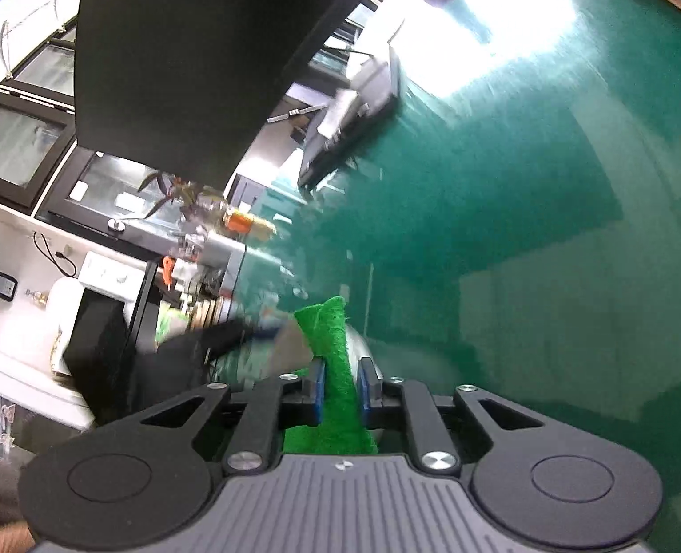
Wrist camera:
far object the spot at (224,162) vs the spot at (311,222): spot at (224,162)
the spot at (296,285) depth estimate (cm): 41.2
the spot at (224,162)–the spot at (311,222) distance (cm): 21.7
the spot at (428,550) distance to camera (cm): 3.3
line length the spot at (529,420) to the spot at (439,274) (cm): 15.7
